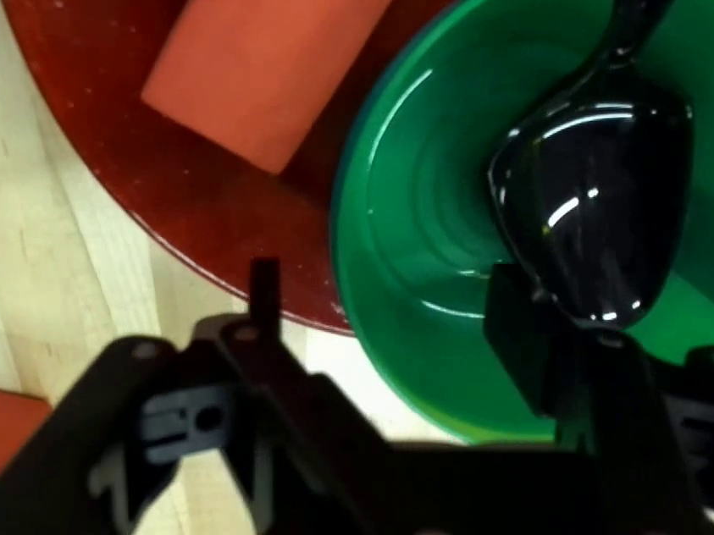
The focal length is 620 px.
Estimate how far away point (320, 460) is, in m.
0.082
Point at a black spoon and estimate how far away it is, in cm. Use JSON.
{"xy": [590, 205], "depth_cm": 15.7}
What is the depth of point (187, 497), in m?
0.271
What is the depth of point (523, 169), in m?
0.155
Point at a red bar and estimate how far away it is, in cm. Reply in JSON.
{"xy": [277, 52], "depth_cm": 13.5}
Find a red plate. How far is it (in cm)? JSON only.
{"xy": [99, 52], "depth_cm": 15.0}
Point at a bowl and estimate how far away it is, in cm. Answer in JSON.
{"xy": [425, 205], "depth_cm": 17.5}
